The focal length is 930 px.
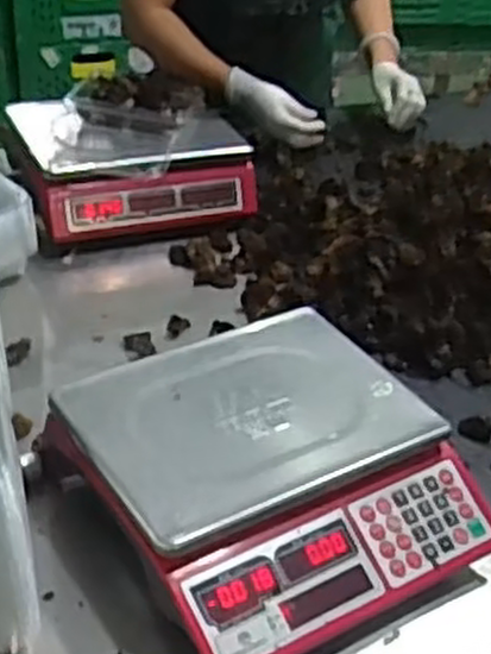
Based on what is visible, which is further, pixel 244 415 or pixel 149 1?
pixel 149 1

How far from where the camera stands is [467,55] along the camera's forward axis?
8.280ft

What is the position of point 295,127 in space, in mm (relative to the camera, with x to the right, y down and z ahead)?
(74, -295, 1429)

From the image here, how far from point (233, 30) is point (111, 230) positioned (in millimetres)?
441

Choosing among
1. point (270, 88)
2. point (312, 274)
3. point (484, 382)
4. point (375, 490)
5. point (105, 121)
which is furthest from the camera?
point (270, 88)

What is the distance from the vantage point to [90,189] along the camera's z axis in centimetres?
120.0

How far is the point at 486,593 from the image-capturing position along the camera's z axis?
2.635ft

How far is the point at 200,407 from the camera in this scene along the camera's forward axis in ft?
2.69

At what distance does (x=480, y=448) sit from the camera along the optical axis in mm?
946

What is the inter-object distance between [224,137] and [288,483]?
0.69 m

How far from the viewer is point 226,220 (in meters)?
1.27

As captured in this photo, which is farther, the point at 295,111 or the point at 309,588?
the point at 295,111

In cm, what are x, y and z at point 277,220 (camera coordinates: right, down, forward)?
(4.2, -14.1, 127.0)

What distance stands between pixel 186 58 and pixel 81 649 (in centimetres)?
98.6

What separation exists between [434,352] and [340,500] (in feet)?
1.11

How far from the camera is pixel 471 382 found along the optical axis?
1051mm

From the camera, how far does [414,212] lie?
3.915 ft

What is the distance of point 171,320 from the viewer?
3.605 feet

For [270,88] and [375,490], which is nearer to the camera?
[375,490]

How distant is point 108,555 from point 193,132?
0.66 m

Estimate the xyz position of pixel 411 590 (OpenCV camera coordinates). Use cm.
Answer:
(13.7, 21.7, 76.1)

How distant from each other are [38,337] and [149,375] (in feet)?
0.86

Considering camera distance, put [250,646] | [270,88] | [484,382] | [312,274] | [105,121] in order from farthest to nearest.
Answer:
1. [270,88]
2. [105,121]
3. [312,274]
4. [484,382]
5. [250,646]
